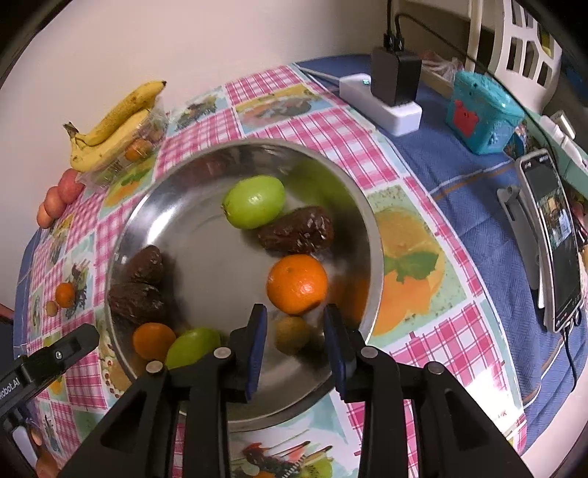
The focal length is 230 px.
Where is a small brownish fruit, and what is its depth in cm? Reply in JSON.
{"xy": [291, 334], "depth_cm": 12.9}
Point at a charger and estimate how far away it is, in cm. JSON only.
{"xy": [390, 99], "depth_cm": 18.5}
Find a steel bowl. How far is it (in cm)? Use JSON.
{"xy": [371, 235], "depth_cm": 13.1}
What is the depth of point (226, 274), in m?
0.175
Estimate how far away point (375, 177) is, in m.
0.186
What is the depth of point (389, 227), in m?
0.166
